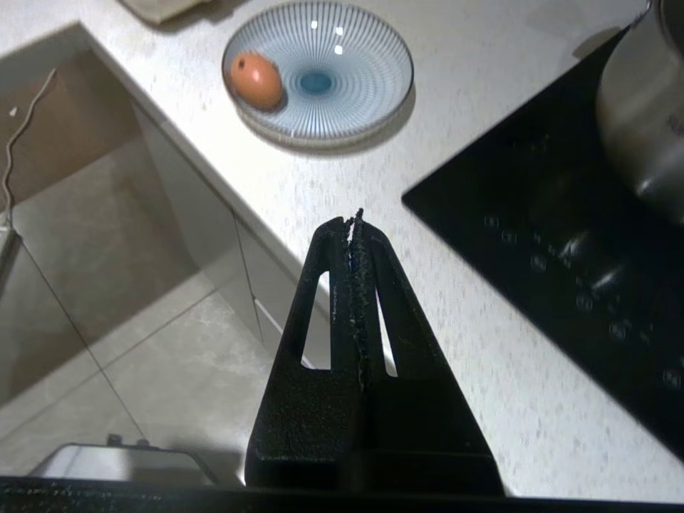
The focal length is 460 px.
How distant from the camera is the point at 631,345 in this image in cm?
36.7

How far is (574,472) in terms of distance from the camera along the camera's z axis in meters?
0.329

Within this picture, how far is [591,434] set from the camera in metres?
0.341

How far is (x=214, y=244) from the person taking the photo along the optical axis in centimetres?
75.0

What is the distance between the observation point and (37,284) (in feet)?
3.935

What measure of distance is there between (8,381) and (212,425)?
0.533 metres

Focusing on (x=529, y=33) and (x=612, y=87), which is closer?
(x=612, y=87)

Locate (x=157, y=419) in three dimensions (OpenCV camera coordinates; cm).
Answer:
(-45.3, 39.9, 108.2)

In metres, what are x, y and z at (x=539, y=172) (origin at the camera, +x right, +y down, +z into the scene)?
(0.179, -0.077, 0.433)

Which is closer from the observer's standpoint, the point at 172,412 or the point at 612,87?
the point at 612,87

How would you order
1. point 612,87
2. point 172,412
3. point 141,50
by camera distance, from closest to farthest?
point 612,87 → point 141,50 → point 172,412

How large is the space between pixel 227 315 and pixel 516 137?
94.0cm

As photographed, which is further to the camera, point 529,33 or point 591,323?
point 529,33

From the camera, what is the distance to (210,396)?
1.121 metres

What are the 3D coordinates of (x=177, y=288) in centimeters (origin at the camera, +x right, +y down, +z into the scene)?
(-45.8, 8.7, 123.4)

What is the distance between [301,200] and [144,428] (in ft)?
3.045

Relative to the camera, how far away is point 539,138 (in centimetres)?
45.0

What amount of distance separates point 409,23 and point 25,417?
3.925ft

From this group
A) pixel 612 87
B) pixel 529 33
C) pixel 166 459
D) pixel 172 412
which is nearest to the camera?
pixel 612 87

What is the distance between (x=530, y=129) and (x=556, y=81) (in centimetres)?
7.5

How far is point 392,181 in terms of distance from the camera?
1.384 ft

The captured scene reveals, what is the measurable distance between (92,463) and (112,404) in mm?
302

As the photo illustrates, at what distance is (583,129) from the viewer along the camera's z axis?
0.459 metres
